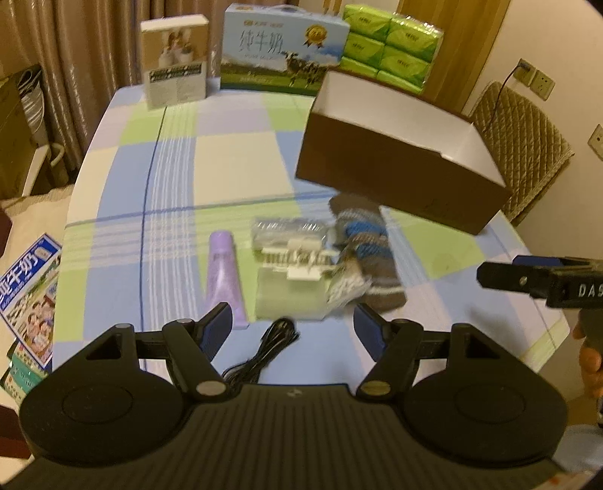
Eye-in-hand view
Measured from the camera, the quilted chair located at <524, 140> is 670 mm away.
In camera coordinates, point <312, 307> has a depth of 284 mm.
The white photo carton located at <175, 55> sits 419 mm from the camera.
